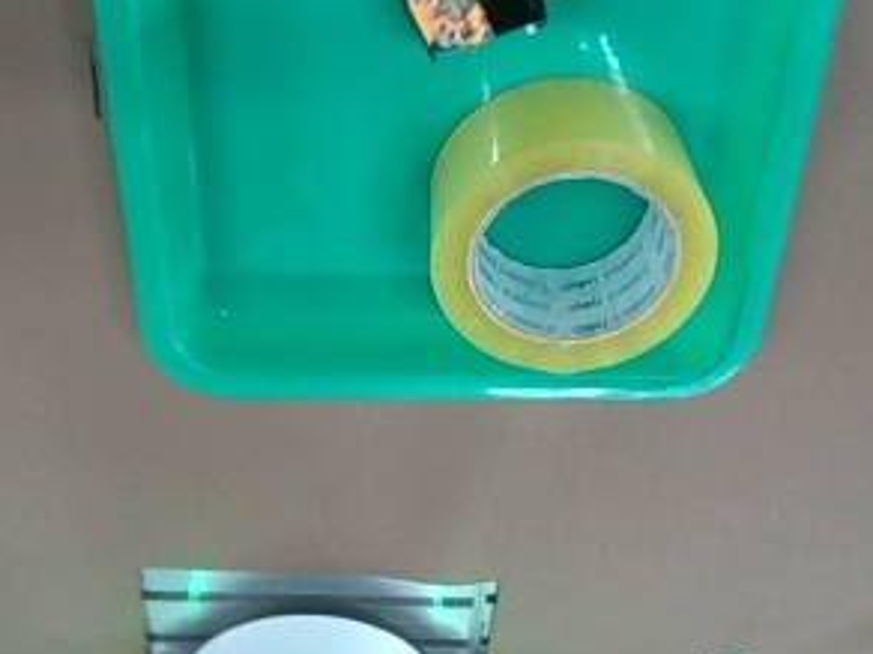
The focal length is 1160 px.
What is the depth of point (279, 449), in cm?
56.8
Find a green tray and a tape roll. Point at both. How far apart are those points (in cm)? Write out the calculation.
Green tray: pixel (285, 114), depth ≈ 46.0 cm
Tape roll: pixel (590, 315), depth ≈ 48.0 cm
Gap across the image ≈ 14.7 cm
Depth gap = 48.0 - 46.0 = 2.0 cm
Distance = √(gap across the image² + depth gap²) = √(14.7² + 2.0²) = 14.8 cm
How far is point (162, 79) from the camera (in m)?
0.434
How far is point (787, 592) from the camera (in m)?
0.644
